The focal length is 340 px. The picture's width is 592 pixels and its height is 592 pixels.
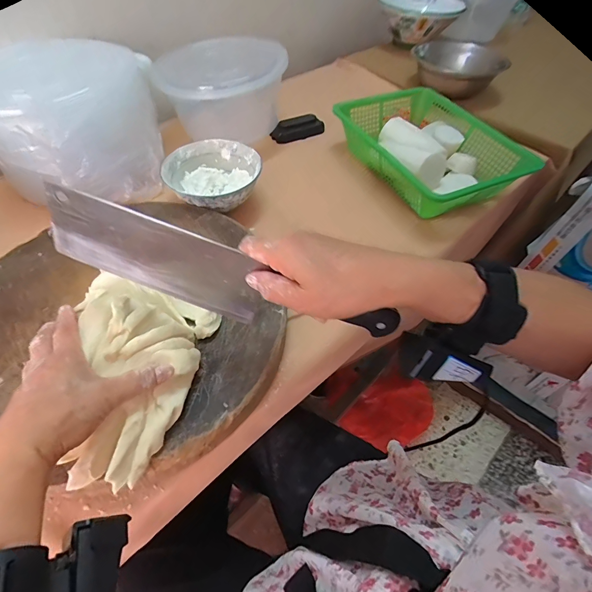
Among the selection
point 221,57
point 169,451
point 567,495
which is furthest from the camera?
point 221,57

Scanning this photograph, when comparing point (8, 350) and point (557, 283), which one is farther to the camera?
point (8, 350)

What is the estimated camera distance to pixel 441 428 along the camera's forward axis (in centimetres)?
103.9

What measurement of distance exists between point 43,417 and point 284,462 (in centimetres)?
36.6

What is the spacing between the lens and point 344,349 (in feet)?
1.444

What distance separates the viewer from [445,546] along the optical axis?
283 mm

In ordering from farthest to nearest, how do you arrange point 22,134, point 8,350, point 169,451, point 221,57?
point 221,57 > point 22,134 > point 8,350 > point 169,451

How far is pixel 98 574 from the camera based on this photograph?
0.209m

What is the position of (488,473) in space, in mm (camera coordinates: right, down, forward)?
(546, 503, 971)

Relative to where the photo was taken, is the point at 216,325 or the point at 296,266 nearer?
the point at 296,266

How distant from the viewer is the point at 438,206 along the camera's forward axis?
1.729 ft

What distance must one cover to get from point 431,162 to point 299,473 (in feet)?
1.630

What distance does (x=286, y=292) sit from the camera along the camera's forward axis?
9.80 inches

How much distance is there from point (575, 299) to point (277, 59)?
1.908 feet

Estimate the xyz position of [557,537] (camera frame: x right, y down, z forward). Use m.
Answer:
(0.150, 0.138, 0.196)

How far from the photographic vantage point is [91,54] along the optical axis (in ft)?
1.534

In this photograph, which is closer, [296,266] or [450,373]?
[296,266]

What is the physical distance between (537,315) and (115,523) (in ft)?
1.082

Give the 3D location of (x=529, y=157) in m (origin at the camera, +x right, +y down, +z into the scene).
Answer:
(0.376, -0.224, 0.550)

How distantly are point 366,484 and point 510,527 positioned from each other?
24.2 cm

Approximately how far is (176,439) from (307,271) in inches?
7.70

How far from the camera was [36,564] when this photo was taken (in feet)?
0.613

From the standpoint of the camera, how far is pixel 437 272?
0.237 metres
